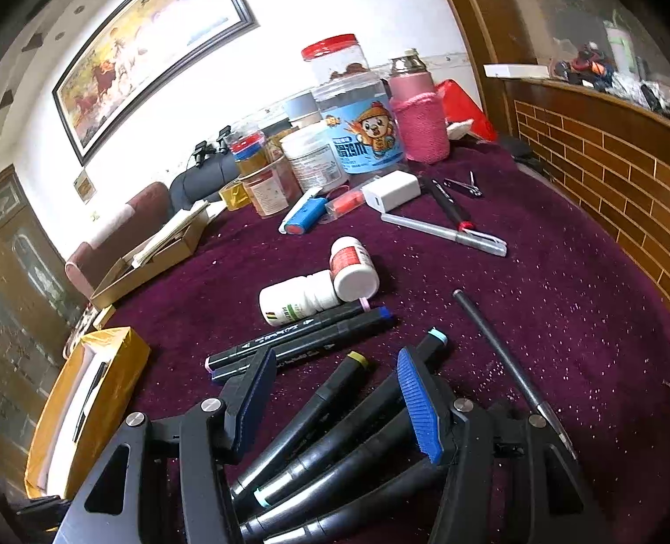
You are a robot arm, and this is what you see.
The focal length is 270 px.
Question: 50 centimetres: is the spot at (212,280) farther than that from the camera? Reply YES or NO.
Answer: NO

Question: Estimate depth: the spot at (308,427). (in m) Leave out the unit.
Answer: 0.135

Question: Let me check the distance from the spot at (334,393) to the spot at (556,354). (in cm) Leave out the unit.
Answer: 14.0

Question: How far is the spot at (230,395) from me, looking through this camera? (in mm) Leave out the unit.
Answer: 80

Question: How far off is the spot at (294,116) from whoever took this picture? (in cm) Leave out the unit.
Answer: 45.1

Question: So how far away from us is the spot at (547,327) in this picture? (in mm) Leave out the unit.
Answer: 132

